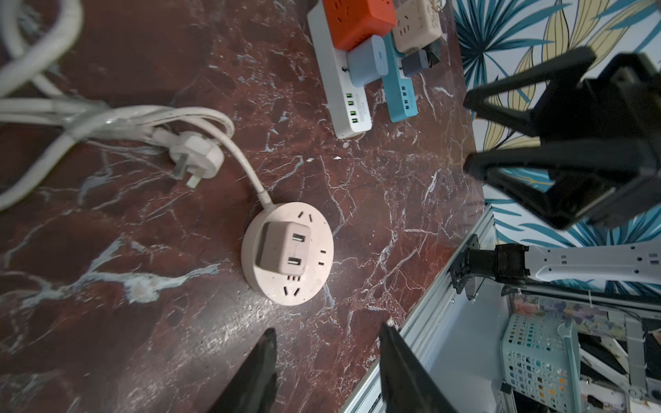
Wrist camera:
Which way should someone move the plug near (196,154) so it appears centred left-to-right in the photo, with the camera unchanged? Answer: Right.
Keeping the socket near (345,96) where it is, which way must the plug be moved to reach it, right or left? Answer: Right.
The socket is fixed. To meet it, should the plug go farther from the camera or closer to the camera? Reply with one of those two words. Answer: Farther.
Looking at the photo, should the gripper move up or down to increase its distance from the socket? Answer: Down.
